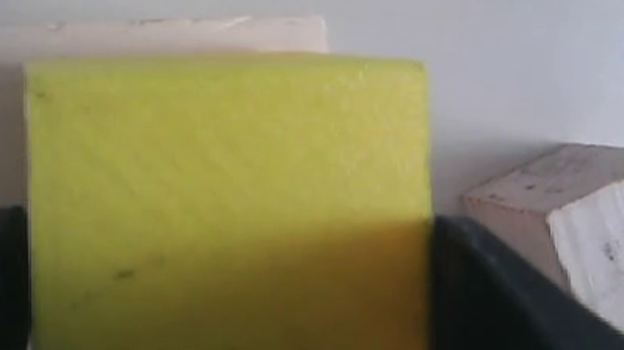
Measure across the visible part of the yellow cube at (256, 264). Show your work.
Physical span ≈ 5.3 cm
Edge pixels: (33, 269), (427, 261)
Span in pixels = √((427 − 33)² + (269 − 261)²) = 394 px
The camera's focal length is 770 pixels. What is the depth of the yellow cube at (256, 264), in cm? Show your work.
Distance = focal length × physical span / span in pixels = 770 × 5.3 / 394 = 10.4 cm
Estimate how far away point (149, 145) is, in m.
0.102
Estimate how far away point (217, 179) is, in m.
0.103
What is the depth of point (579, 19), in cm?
28.6
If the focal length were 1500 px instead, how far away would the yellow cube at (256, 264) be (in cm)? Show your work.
Distance = focal length × physical span / span in pixels = 1500 × 5.3 / 394 = 20.2 cm
